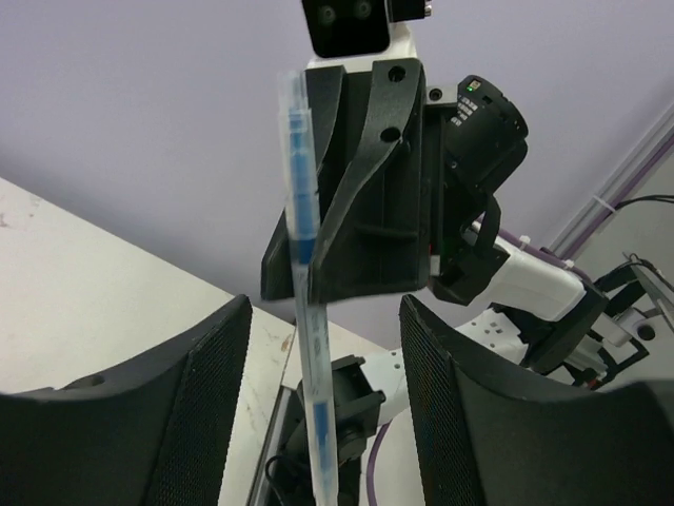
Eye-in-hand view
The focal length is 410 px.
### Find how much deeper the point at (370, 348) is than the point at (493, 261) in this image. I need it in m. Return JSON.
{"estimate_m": 0.432}

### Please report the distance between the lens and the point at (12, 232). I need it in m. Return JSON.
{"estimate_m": 0.547}

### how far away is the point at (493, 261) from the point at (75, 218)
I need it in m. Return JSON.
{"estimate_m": 0.626}

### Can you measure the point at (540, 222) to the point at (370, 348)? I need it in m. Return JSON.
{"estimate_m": 0.356}

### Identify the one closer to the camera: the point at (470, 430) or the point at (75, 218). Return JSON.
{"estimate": "point at (470, 430)"}

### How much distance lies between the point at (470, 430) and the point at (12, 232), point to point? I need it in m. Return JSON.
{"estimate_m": 0.671}

